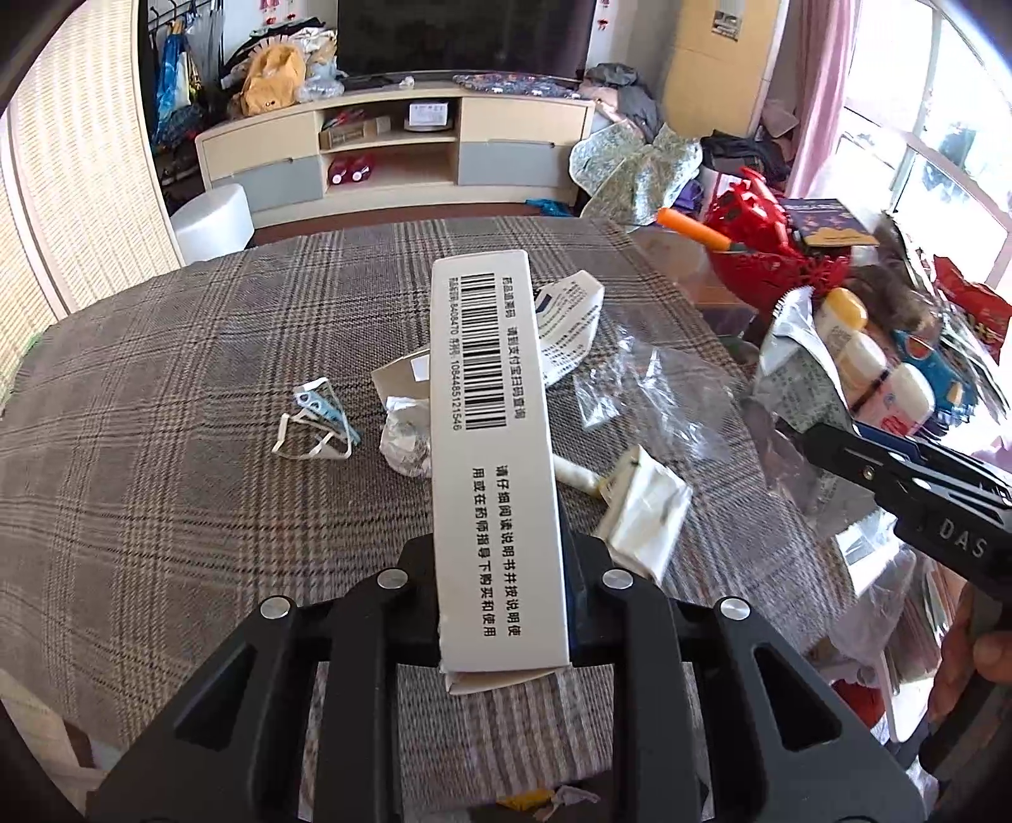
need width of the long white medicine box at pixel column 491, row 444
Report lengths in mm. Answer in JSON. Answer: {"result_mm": 24}
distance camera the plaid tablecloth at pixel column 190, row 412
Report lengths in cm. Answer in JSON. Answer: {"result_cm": 23.4}
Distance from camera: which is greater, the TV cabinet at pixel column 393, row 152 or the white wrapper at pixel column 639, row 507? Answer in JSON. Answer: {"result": "TV cabinet"}
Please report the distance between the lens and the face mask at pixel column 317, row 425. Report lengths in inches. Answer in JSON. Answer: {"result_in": 9.4}
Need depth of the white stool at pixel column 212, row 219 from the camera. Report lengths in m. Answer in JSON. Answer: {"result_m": 0.819}
